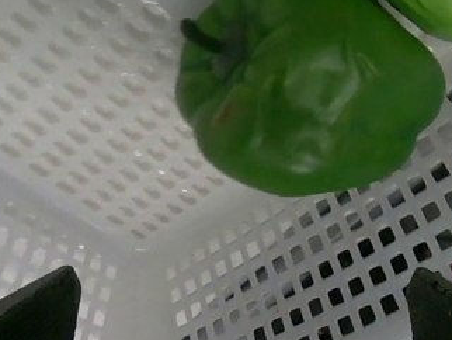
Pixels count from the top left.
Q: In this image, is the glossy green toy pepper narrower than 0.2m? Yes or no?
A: yes
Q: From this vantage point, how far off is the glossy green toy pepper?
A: 0.181m
